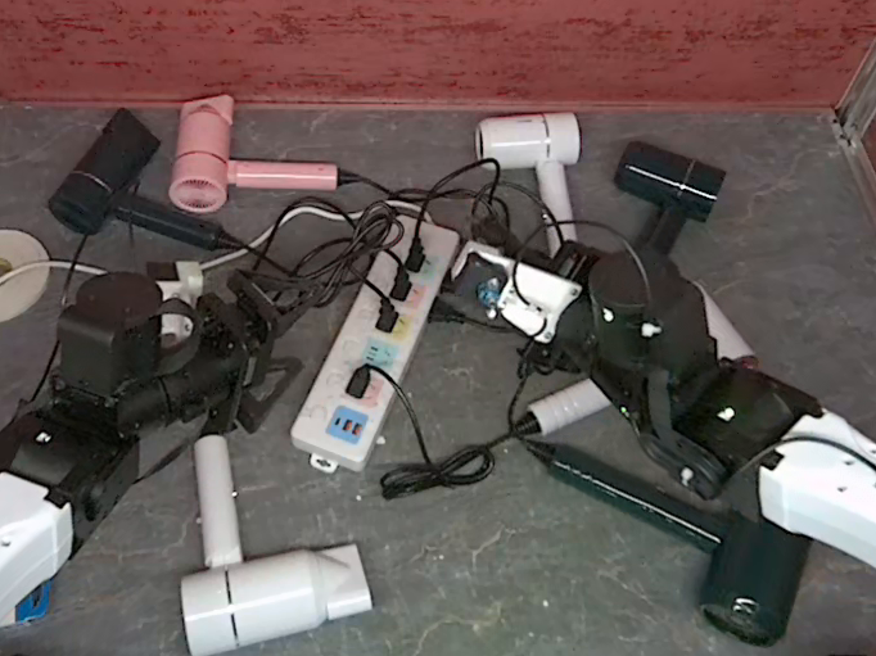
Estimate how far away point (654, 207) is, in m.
1.114
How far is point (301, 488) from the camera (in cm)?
90.9
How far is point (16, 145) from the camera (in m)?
1.201
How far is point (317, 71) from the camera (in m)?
1.234
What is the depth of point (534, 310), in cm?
67.9
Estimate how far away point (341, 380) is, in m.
0.948
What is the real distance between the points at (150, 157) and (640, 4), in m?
0.628
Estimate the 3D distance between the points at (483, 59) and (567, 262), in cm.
54.4
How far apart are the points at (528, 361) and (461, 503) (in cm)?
25.1
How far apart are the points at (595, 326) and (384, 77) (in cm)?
67.8
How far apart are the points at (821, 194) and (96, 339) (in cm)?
93.0
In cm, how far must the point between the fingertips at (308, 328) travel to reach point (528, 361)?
19.0
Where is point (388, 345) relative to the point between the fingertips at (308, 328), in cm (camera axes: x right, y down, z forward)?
7.1, 4.5, 18.8
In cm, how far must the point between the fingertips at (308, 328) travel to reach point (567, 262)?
22.7
